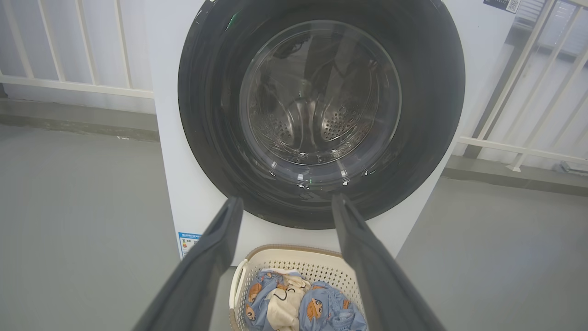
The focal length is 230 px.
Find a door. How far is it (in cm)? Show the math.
Pixel: (432, 105)
Edge pixels: (180, 114), (460, 114)
Size in the image = 460 − 180 = 280 px
Physical size ≈ 46.8 cm
Depth = focal length × physical size / size in the image = 230 × 46.8 / 280 = 38.4 cm
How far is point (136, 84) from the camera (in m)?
1.099
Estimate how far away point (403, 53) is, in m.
0.355
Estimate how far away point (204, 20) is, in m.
0.321
